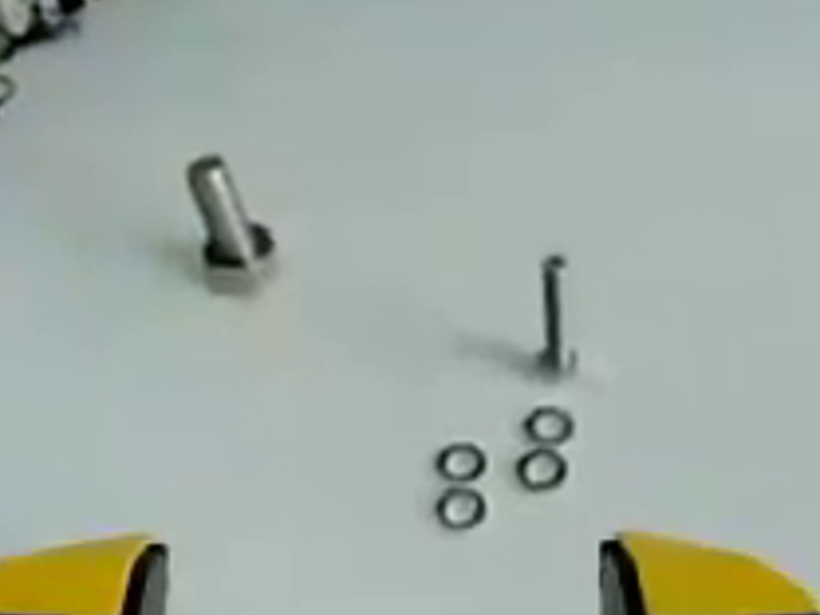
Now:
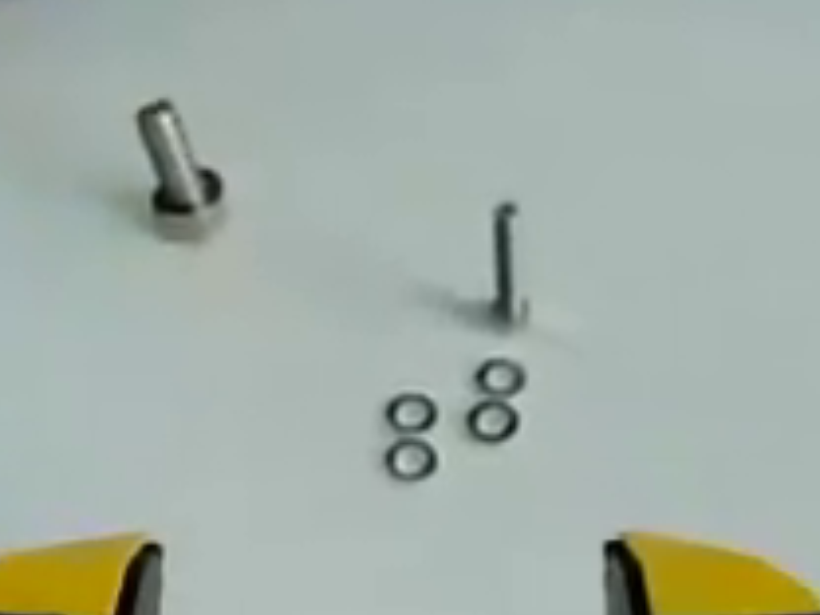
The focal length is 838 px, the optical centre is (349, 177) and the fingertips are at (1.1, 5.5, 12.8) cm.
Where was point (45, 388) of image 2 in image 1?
[96, 439]
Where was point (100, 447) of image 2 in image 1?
[150, 494]
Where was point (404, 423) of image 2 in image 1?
[453, 473]
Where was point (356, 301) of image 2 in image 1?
[405, 353]
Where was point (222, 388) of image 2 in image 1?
[272, 439]
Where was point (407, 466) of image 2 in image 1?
[456, 515]
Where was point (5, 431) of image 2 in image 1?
[57, 481]
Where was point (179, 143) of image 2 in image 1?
[229, 199]
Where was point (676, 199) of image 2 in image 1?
[719, 244]
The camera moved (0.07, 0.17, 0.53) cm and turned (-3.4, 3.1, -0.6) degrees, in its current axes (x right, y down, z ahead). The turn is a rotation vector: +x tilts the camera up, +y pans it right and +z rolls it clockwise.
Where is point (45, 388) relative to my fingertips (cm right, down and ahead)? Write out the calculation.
Match in image 1: (96, 439)
Lens distortion: too large to triangulate
Depth ≈ 32.9 cm
Right of the camera ≈ -12.9 cm
Down from the camera ≈ 8.9 cm
From the fingertips = (right, down, depth) - fingertips = (-12.9, 8.9, 32.9) - (1.1, 5.5, 12.8) = (-14.0, 3.4, 20.1) cm
Between the fingers? no
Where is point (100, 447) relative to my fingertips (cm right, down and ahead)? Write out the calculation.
Match in image 1: (150, 494)
Lens distortion: too large to triangulate
Depth ≈ 30.3 cm
Right of the camera ≈ -9.7 cm
Down from the camera ≈ 10.5 cm
From the fingertips = (right, down, depth) - fingertips = (-9.7, 10.5, 30.3) - (1.1, 5.5, 12.8) = (-10.8, 5.0, 17.5) cm
Between the fingers? no
